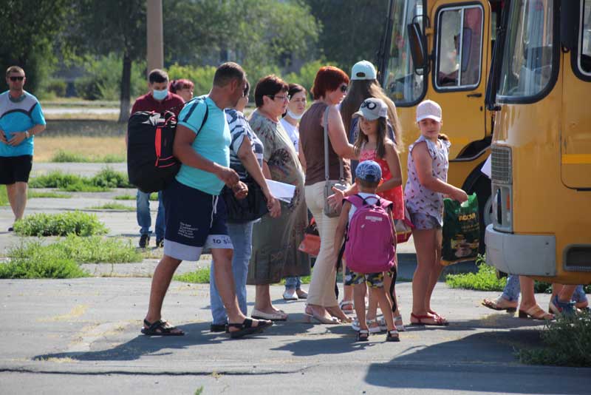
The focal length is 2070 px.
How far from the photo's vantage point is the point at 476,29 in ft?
77.0

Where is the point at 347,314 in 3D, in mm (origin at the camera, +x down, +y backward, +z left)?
(961, -17078, -430)

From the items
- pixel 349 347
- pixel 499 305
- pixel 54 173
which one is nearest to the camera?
pixel 349 347

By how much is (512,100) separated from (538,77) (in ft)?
1.13

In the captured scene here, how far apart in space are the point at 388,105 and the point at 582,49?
228 centimetres

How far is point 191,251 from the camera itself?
14305 mm

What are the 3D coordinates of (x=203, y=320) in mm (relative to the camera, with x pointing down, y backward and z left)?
(965, -16219, 722)

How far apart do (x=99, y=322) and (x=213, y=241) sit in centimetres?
152

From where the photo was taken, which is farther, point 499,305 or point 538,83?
point 499,305

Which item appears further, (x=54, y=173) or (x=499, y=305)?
(x=54, y=173)

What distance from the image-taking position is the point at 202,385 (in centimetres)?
1165

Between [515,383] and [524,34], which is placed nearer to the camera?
[515,383]

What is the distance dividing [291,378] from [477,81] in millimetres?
11757

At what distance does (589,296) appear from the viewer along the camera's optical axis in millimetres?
19047

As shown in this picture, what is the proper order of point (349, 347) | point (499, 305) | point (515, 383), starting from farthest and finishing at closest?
point (499, 305)
point (349, 347)
point (515, 383)

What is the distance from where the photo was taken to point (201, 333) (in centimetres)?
1505

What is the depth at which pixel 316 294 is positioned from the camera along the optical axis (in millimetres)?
15852

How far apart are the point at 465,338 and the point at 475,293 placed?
4.67m

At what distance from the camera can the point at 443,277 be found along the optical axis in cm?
2159

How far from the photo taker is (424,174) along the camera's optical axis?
15242 mm

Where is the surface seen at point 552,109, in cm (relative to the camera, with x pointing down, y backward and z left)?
(-56, -1313, -164)

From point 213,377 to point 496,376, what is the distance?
1652 mm

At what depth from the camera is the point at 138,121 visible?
1412cm
